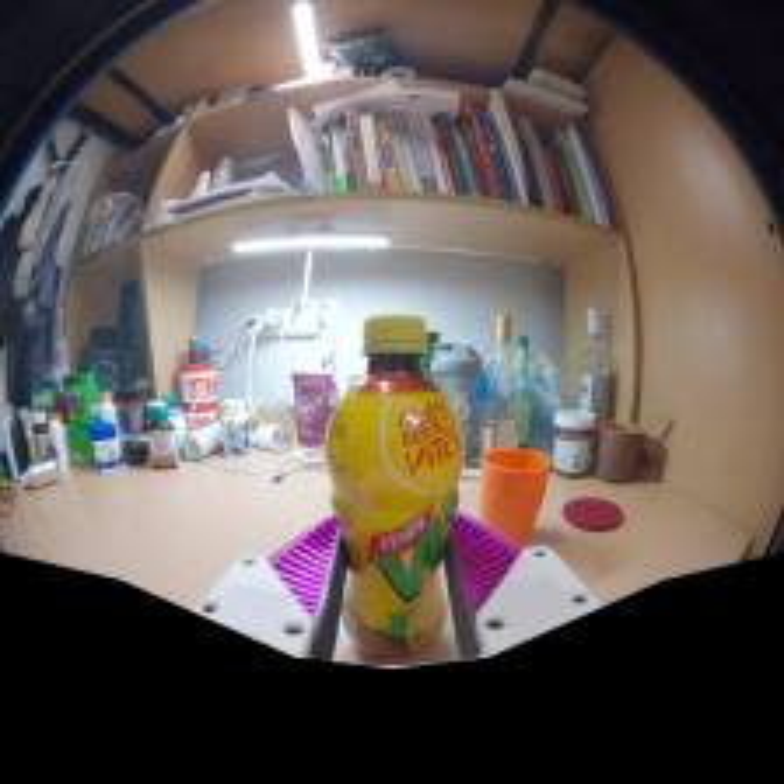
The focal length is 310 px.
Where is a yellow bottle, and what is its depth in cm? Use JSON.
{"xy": [393, 442], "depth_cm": 9.8}
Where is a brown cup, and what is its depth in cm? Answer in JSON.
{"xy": [617, 446], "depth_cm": 39.9}
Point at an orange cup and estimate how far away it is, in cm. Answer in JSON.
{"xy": [512, 484], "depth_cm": 26.2}
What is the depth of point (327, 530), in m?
0.120
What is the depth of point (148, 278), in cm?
45.8
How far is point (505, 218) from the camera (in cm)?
46.0
